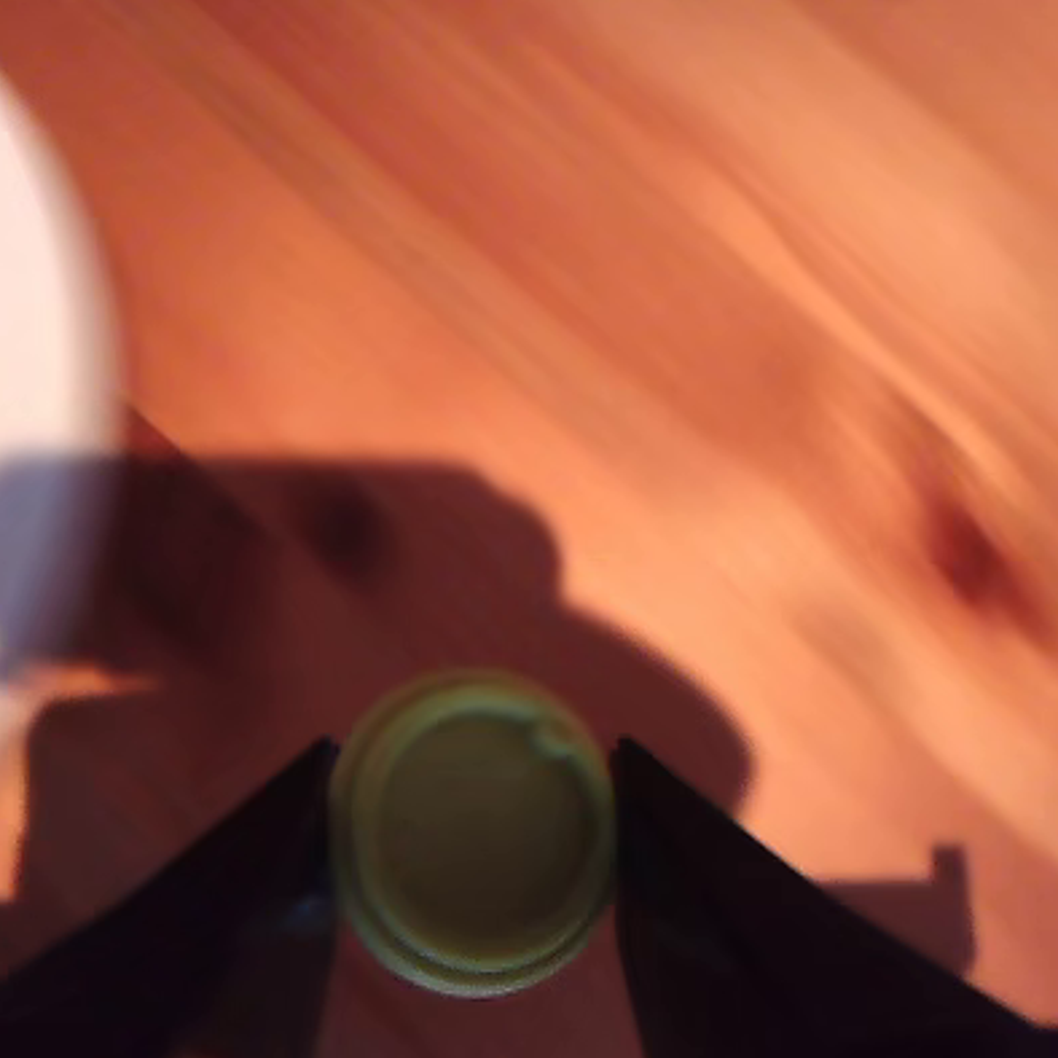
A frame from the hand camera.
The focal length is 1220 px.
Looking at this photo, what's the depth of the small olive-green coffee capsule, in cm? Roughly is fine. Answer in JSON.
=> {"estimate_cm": 12}
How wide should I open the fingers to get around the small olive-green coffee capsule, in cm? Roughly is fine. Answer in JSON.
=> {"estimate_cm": 3}
